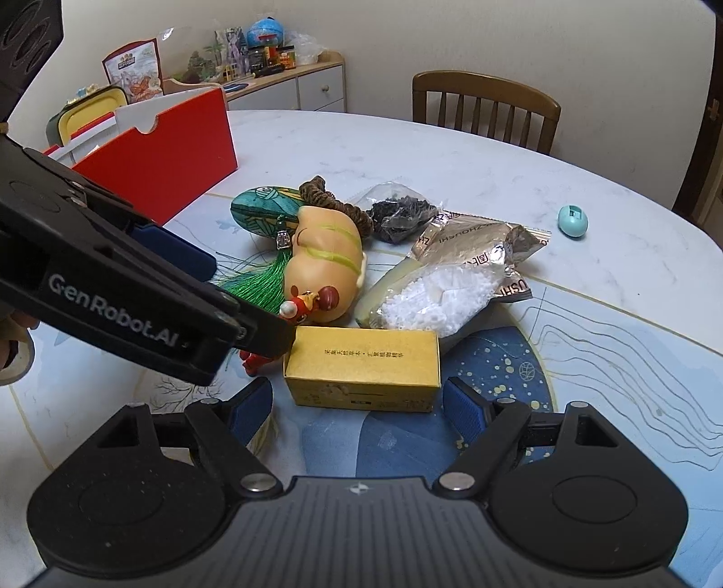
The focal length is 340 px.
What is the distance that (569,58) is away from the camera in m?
0.669

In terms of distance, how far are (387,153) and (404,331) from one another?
29.9cm

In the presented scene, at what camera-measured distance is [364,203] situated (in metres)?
0.254

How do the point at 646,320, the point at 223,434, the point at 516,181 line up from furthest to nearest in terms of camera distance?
the point at 516,181 > the point at 646,320 > the point at 223,434

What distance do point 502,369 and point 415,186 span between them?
21.6 centimetres

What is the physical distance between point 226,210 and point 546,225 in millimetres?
311

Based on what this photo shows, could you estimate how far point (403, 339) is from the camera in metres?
0.157

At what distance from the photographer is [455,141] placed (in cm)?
41.9

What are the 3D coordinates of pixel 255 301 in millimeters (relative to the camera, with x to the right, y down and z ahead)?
(-67, 0, 214)

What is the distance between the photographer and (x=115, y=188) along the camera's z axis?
23.1cm

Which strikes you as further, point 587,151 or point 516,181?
point 587,151

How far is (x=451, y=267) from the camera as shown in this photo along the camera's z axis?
0.188m

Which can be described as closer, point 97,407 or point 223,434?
point 223,434

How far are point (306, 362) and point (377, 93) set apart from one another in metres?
1.188

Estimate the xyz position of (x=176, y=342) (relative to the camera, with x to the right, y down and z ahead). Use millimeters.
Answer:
(-48, 11, 80)

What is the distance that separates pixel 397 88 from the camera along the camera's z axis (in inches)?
39.63

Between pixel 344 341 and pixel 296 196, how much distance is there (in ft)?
0.422

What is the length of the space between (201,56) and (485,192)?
0.942 meters

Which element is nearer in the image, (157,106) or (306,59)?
(157,106)

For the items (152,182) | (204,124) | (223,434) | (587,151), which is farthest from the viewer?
(587,151)

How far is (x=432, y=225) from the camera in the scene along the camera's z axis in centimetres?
25.3

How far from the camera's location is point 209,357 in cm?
8.7

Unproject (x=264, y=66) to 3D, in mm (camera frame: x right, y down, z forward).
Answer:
(-300, -751, 856)
